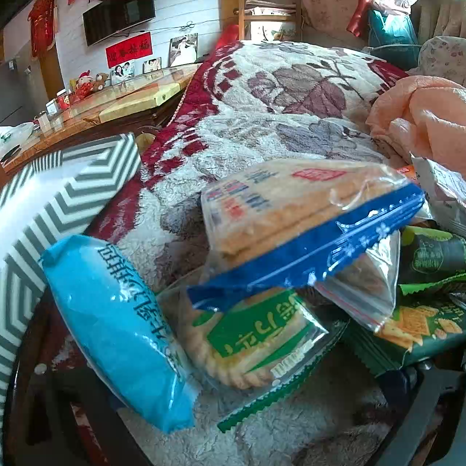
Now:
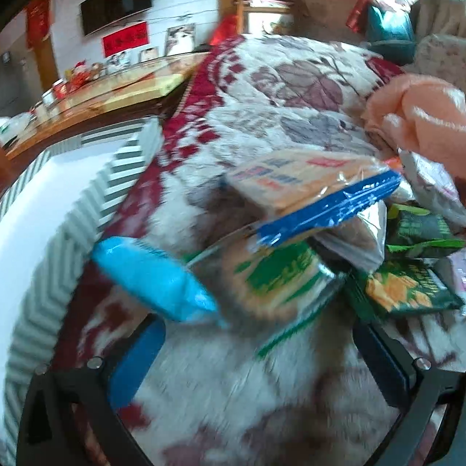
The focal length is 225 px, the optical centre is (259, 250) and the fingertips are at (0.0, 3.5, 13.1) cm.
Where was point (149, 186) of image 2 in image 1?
[126, 204]
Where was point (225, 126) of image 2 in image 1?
[215, 135]
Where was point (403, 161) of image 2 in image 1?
[417, 170]
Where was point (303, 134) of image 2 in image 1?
[301, 142]
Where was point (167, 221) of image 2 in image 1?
[133, 249]
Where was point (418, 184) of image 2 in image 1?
[436, 198]
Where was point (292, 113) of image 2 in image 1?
[290, 120]
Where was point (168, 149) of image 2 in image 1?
[152, 162]
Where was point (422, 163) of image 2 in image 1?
[440, 173]
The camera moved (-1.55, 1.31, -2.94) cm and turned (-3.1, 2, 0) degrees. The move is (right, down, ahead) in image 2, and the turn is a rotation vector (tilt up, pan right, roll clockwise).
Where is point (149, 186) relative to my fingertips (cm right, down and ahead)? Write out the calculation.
Match in image 1: (126, 204)
Lens distortion: too large to triangulate
Estimated depth: about 18.7 cm
Right of the camera: about -10.3 cm
Down from the camera: about -6.1 cm
From the fingertips = (right, down, depth) - fingertips = (-10.3, -6.1, 18.7) - (0.0, 3.5, 13.1) = (-10.3, -9.6, 5.6) cm
Between the fingers? no
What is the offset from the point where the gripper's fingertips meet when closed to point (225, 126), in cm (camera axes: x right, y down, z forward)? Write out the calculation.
Match in image 1: (215, 135)
Lens distortion: large, but it has little effect on this depth
With the camera's turn undone = (215, 135) rotated by (3.1, -2, 0) degrees = (205, 118)
Disparity in x = 205 - 225 = -20 px
Pixels from centre = 205 - 259 = -54 px
Depth = (focal length * move right - pixels from centre * move ahead) / disparity = (225 * (-1.55) - (-54) * (-2.94)) / (-20) = (-348.75 - 158.76) / (-20) = -507.51 / (-20) = 25.4 cm
Right of the camera: about -4.3 cm
Down from the camera: about -15.9 cm
From the fingertips = (right, down, depth) - fingertips = (-4.3, -15.9, 25.4) - (0.0, 3.5, 13.1) = (-4.3, -19.4, 12.3) cm
Between the fingers? no
